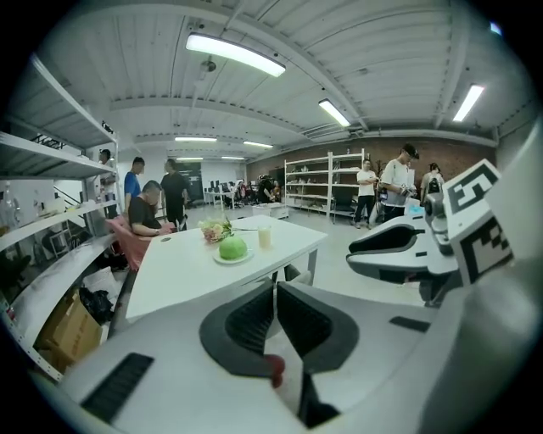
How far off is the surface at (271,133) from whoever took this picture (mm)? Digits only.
4037
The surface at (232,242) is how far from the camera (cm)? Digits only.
43.0
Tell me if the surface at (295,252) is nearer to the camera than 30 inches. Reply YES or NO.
YES
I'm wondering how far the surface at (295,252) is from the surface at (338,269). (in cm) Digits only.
132.8
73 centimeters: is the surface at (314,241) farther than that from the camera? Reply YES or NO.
NO
